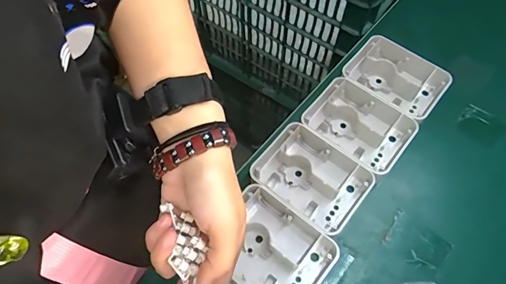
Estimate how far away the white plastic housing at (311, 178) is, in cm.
45.3
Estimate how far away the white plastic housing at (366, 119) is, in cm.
48.7
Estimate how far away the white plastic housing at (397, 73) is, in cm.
51.8
